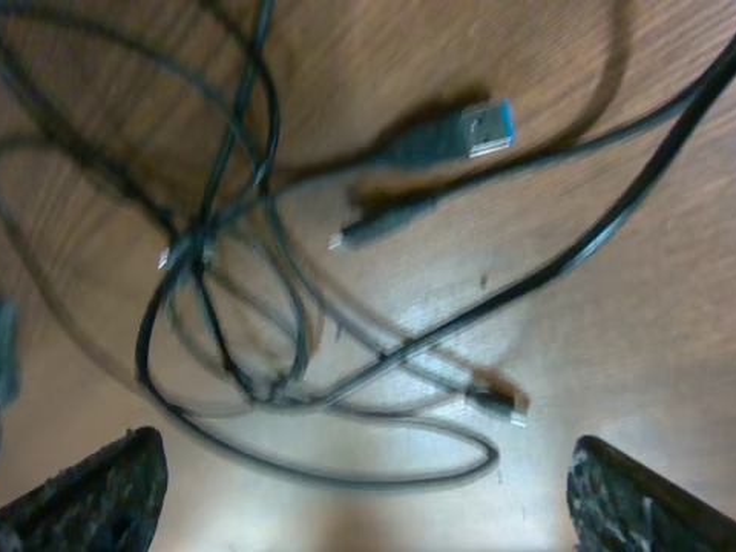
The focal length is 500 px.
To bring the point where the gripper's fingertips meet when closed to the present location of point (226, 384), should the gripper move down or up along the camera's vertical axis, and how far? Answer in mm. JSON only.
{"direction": "down", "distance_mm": 31}

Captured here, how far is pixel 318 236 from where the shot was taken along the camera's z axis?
0.205m

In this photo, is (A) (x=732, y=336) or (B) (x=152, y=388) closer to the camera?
(A) (x=732, y=336)

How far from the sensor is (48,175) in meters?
0.238

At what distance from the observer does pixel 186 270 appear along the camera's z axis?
24.8 cm

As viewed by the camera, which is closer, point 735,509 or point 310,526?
point 735,509

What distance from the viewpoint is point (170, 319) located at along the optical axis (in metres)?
0.280

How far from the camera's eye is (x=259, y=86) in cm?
17.1

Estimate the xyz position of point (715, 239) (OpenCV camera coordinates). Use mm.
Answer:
(107, -11, 151)

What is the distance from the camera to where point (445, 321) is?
210 millimetres

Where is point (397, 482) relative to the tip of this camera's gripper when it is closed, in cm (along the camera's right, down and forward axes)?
(1.8, 9.2, 21.1)

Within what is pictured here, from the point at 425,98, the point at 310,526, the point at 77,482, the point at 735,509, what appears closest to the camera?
the point at 77,482

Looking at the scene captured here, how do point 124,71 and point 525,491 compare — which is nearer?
point 124,71

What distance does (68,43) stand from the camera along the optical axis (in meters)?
0.187

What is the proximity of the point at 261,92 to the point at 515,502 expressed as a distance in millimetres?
246

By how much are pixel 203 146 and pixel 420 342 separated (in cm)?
12.3

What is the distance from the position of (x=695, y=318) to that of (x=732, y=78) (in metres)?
0.081

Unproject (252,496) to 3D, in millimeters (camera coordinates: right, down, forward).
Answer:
(-93, 177, 399)

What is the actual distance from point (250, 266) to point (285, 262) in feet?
0.066

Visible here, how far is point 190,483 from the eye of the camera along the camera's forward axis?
0.427m

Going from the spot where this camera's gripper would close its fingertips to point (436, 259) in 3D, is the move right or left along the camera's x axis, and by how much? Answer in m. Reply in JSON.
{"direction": "right", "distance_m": 0.026}

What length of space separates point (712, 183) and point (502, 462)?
0.565 feet

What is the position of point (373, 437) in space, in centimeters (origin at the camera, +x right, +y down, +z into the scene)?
(0.3, 9.2, 28.4)

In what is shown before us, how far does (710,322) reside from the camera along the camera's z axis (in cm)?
16.9

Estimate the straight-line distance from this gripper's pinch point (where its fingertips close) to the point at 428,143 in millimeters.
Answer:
100

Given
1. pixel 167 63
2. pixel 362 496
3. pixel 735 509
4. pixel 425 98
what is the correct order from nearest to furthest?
1. pixel 425 98
2. pixel 167 63
3. pixel 735 509
4. pixel 362 496

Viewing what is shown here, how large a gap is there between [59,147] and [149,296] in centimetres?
8.7
